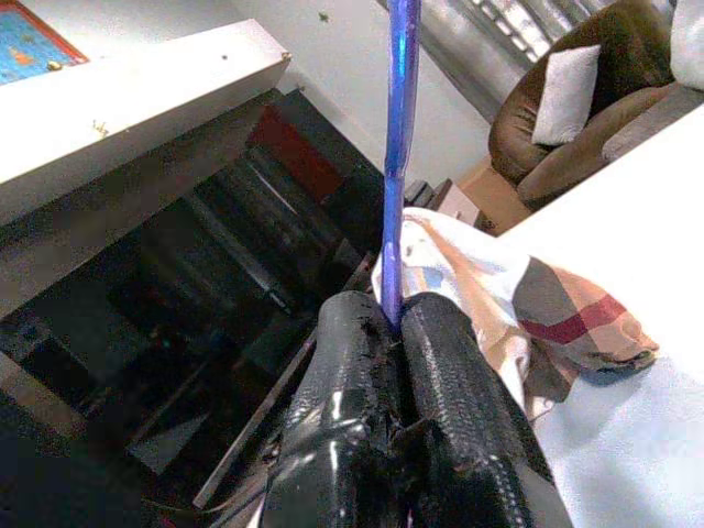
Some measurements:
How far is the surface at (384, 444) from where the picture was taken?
Depth: 60mm.
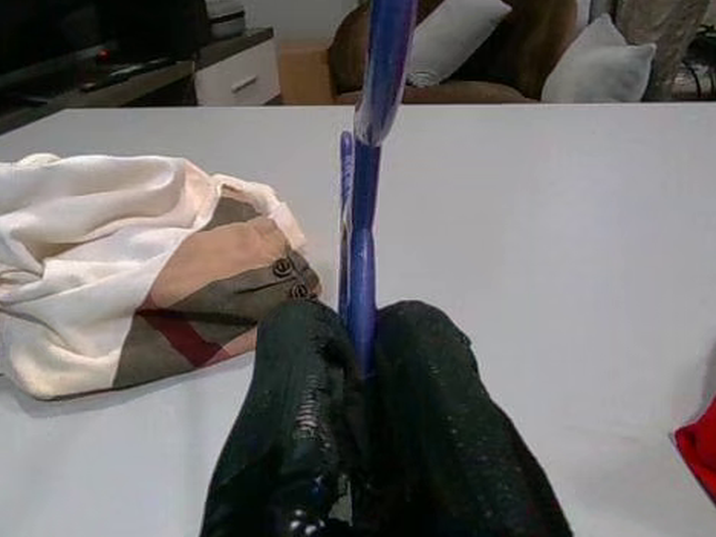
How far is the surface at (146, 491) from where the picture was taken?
Depth: 252mm.
